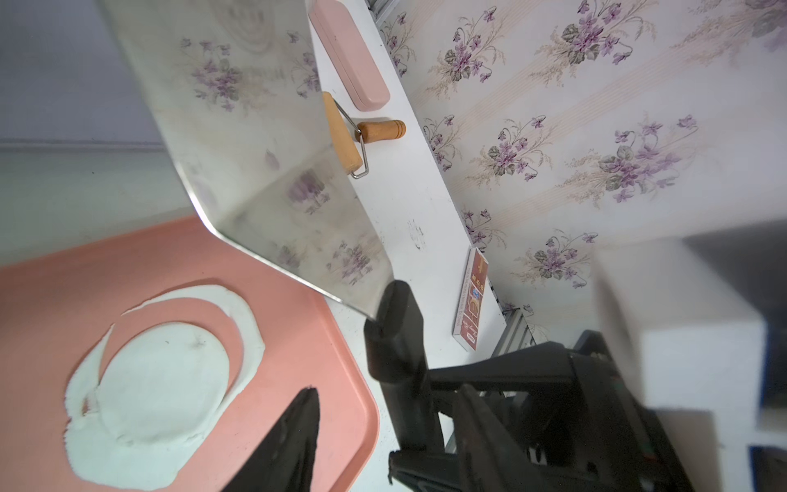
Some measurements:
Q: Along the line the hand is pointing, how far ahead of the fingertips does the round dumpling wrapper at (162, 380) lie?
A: 72mm.
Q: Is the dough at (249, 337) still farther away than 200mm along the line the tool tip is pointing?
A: No.
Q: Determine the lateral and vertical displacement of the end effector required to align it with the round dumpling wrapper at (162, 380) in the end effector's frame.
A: 163mm to the left, 83mm down.
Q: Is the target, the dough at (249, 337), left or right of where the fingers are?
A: Left.
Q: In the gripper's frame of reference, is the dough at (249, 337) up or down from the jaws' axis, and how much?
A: 90mm down.
